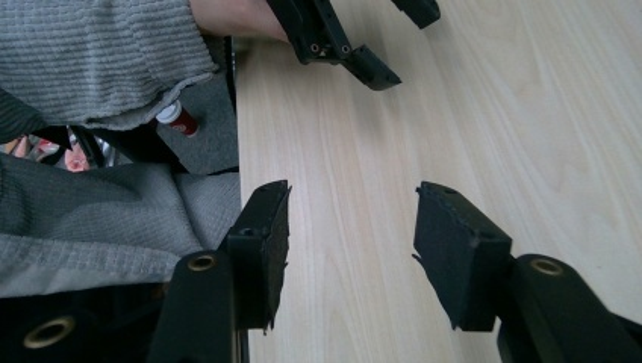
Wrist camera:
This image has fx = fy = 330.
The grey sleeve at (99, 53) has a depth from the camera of 0.277 m.
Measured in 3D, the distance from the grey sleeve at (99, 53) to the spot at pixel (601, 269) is 0.405 m.
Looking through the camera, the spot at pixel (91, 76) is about 0.295 m away.
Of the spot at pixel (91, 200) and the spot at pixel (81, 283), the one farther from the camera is the spot at pixel (91, 200).
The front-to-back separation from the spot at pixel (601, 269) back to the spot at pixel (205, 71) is 0.095 m.
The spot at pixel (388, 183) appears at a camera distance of 0.258 m.
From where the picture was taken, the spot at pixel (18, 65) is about 0.288 m away.
